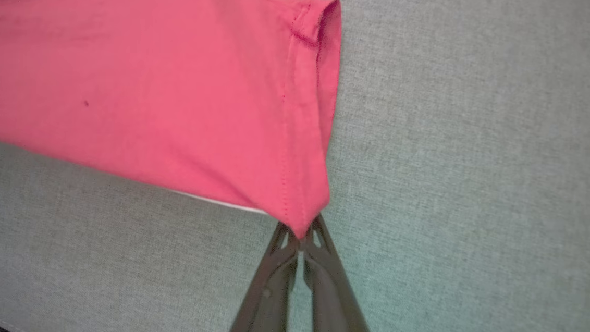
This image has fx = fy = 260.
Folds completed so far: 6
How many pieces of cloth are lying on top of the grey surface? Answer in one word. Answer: One
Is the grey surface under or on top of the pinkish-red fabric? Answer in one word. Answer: Under
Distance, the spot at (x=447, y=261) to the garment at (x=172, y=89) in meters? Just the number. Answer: 0.19
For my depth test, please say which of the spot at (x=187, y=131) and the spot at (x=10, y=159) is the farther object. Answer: spot at (x=10, y=159)
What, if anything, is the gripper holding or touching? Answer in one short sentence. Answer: It is gripping the corner of a pinkish-red cloth.
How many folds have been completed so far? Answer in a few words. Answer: 6 folds
